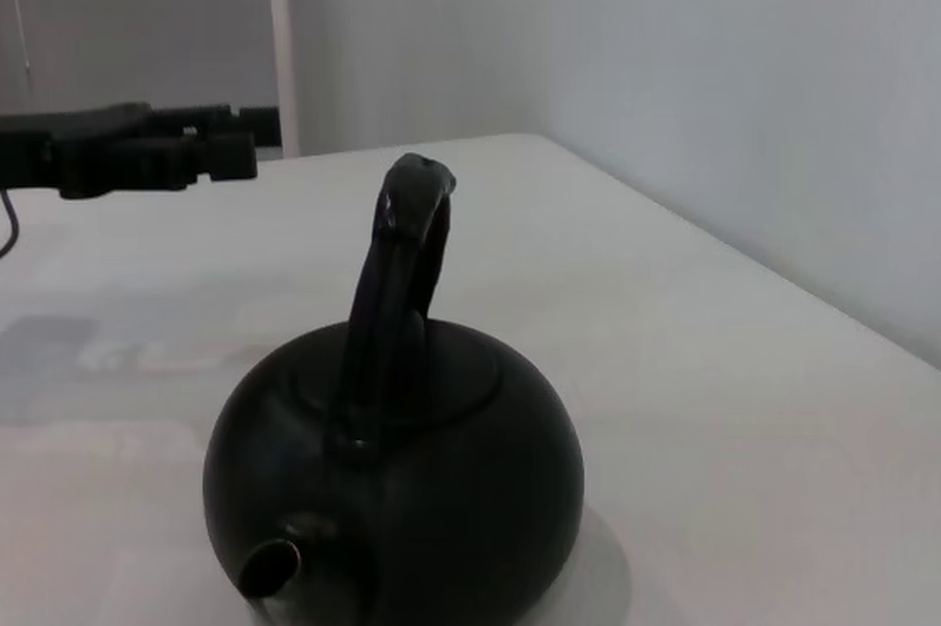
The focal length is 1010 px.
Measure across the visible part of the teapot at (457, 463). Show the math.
Actual size ≈ 11.8 cm
Opposite edges: (287, 344), (572, 544)
Size in the image = sqrt((572 - 287)^2 + (544 - 344)^2) = 348 px
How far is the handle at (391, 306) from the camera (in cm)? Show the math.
Actual size ≈ 9.3 cm
Opposite edges: (355, 457), (427, 159)
Size in the image = sqrt((427 - 355)^2 + (457 - 159)^2) = 307 px
Depth = focal length * actual size / size in the image = 1010 * 9.3 / 307 = 30.6 cm
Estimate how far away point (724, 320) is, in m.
0.54
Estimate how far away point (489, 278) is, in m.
0.59
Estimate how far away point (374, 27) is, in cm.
107.2
